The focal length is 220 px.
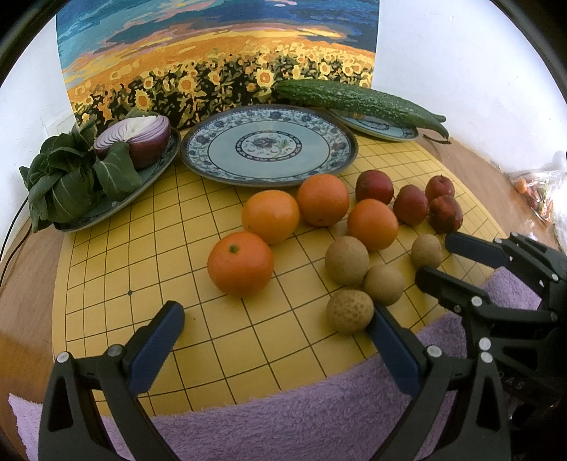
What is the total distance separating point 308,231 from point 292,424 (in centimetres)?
11.8

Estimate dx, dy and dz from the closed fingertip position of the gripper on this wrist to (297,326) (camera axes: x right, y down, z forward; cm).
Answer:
(1.3, 1.0, -2.1)

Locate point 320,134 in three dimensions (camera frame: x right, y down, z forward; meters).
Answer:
(0.052, -0.122, 0.219)

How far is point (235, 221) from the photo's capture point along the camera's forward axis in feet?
0.50

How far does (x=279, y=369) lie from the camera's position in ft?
0.31

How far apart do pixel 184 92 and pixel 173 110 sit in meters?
0.03

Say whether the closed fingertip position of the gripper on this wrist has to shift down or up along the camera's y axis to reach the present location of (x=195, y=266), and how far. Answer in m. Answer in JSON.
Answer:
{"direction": "up", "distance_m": 0.019}

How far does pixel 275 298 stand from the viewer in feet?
0.39

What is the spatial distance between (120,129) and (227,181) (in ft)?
0.46

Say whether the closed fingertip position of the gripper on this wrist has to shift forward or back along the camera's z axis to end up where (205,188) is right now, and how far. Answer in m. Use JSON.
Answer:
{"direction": "forward", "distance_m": 0.042}

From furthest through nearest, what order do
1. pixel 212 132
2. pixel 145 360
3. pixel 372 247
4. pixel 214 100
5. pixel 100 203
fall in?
pixel 214 100 → pixel 212 132 → pixel 100 203 → pixel 372 247 → pixel 145 360

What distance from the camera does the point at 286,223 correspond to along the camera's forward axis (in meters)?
0.12

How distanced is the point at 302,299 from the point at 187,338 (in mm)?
68

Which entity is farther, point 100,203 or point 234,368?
point 100,203

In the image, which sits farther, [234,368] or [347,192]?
[347,192]

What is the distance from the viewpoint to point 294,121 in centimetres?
23.8

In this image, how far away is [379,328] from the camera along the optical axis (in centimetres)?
8.7

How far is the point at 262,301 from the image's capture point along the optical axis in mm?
118

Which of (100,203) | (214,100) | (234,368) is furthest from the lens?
(214,100)

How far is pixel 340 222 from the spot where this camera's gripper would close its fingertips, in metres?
0.07

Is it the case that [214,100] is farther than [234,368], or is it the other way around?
[214,100]

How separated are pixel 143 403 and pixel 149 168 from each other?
0.650 ft

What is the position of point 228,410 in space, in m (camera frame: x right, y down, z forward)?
(-0.021, 0.079, 0.078)

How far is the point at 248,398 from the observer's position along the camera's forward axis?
0.283 feet

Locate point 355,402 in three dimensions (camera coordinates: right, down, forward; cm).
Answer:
(3.9, 7.7, 7.9)

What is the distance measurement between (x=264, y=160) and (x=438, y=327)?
0.626 feet

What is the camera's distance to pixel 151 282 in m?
0.12
